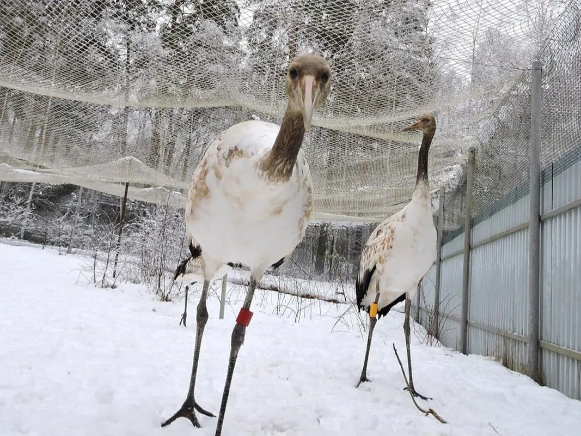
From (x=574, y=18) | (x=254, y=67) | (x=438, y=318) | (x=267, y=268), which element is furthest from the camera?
(x=438, y=318)

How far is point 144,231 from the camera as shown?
835 centimetres

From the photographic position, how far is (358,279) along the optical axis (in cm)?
424

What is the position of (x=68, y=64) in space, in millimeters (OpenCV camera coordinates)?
(-1816, -1257, 3668)

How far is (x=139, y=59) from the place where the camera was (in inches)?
145

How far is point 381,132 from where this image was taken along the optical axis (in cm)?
469

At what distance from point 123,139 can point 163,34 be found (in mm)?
2117

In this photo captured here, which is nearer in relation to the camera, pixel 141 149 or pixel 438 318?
pixel 141 149

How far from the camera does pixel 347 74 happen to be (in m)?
3.73

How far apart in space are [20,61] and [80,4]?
2.66 feet

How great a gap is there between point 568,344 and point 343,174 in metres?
3.21

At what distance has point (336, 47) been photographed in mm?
3477

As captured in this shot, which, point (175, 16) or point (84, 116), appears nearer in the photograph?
point (175, 16)

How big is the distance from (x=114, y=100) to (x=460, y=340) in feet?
15.3

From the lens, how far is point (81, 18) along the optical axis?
3212 mm

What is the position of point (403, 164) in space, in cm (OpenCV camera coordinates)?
(138, -65, 550)

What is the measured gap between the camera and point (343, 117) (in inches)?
167

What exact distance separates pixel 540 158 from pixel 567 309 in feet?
4.09

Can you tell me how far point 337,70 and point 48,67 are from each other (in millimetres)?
2364

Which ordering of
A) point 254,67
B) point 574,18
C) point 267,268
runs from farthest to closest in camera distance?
1. point 254,67
2. point 574,18
3. point 267,268

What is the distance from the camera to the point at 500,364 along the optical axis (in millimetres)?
4088

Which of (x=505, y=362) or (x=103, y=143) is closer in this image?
(x=505, y=362)

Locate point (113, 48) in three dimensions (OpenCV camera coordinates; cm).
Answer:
(-142, -136, 359)
